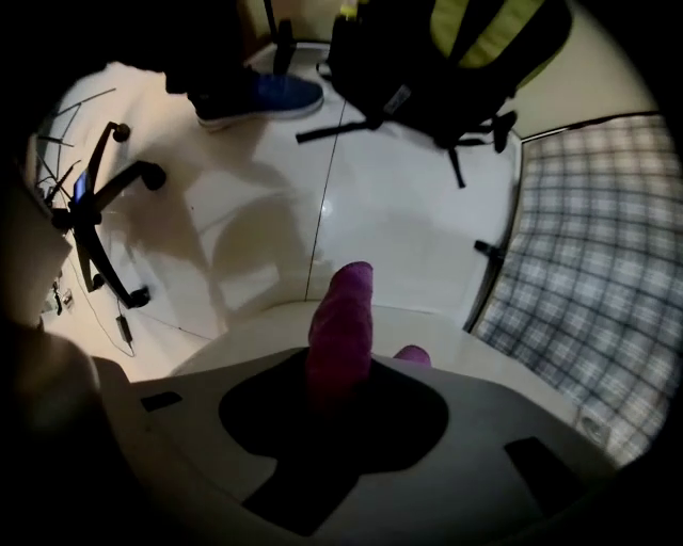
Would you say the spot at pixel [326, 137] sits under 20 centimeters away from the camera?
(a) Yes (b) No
(b)
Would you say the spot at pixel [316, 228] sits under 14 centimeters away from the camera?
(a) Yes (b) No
(b)
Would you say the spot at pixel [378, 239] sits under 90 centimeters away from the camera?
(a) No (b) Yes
(b)
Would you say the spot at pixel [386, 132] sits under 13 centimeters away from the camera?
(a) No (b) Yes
(a)
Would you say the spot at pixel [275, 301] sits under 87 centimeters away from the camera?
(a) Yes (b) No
(a)
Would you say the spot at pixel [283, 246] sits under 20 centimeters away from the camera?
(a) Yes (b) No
(b)
